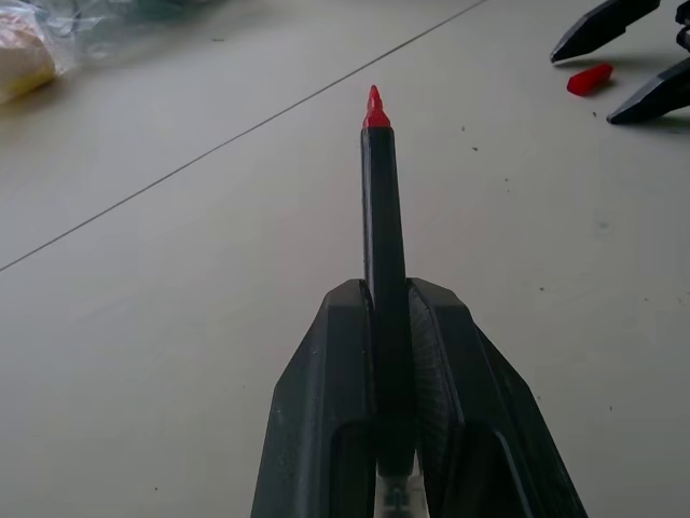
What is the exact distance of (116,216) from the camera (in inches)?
8.62

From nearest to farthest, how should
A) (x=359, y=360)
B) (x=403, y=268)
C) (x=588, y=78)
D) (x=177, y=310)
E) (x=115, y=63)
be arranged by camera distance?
(x=359, y=360), (x=403, y=268), (x=177, y=310), (x=588, y=78), (x=115, y=63)

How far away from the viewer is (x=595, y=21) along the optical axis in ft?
0.876

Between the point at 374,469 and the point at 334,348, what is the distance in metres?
0.019

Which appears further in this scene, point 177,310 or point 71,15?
point 71,15

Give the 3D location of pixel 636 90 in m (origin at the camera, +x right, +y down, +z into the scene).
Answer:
(0.178, -0.104, 0.257)

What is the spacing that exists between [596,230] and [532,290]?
0.049 metres

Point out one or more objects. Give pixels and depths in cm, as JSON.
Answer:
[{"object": "marker", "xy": [381, 217], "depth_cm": 9.9}]

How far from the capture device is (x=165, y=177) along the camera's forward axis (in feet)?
0.768

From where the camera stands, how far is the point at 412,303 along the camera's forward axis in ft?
0.283

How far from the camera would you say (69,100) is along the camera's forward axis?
1.031ft

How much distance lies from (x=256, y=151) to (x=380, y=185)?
0.158 metres

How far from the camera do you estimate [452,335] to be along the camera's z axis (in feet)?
0.229

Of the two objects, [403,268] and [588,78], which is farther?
[588,78]

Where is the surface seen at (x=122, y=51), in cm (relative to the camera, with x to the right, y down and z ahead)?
(-19.0, -17.9, 35.9)

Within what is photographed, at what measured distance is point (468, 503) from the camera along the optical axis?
0.208 feet

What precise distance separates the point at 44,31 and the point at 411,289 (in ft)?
1.379

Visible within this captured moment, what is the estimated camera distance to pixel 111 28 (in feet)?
1.209
